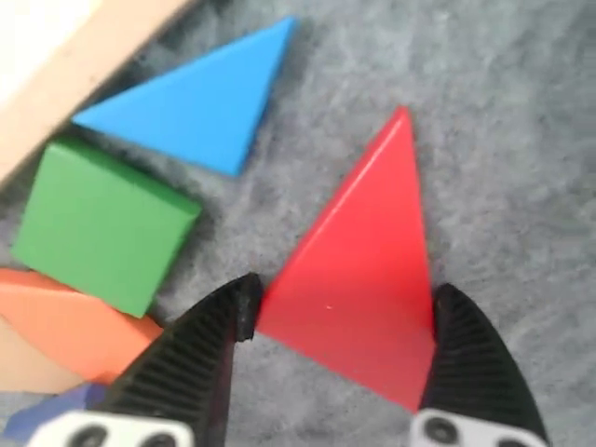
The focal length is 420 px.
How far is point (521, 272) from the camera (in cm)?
11.6
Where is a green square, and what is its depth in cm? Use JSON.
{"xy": [101, 224], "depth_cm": 10.1}
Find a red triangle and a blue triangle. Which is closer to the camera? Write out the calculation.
Red triangle: at (372, 269), depth ≈ 10.6 cm
Blue triangle: at (200, 103), depth ≈ 8.5 cm
Comparison: 8.5 < 10.6
Answer: blue triangle
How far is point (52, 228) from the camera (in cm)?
10.1
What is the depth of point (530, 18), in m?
0.088
